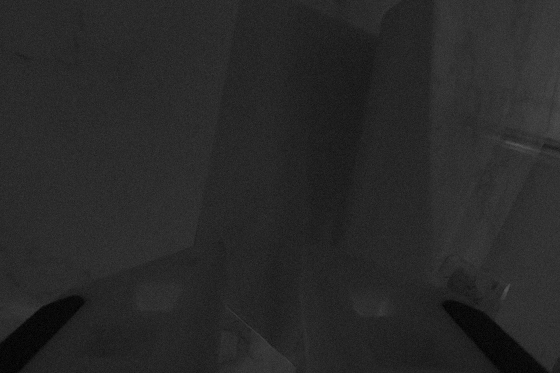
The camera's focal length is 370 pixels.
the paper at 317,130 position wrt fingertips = Right by 0.022 meters; up by 0.003 meters; forward by 0.070 meters
